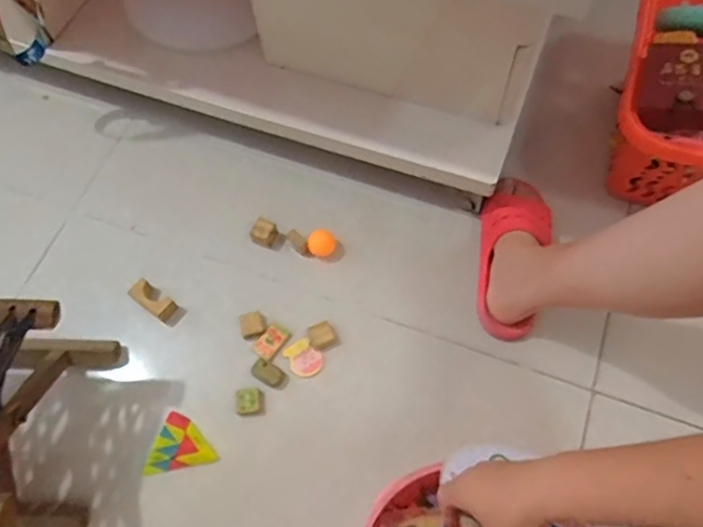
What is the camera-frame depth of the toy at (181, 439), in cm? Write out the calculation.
Opposite edges: (147, 458), (219, 458)
True size across the view ~ 8.9 cm
Size in the image = 219 - 147 = 72 px
Focal length ~ 590 px
Distance = focal length * true size / size in the image = 590 * 8.9 / 72 = 72.9 cm
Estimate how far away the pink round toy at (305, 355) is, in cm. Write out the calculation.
Opposite edges: (292, 342), (315, 376)
True size across the view ~ 5.5 cm
Size in the image = sqrt((315 - 292)**2 + (376 - 342)**2) = 41 px
Distance = focal length * true size / size in the image = 590 * 5.5 / 41 = 79.1 cm
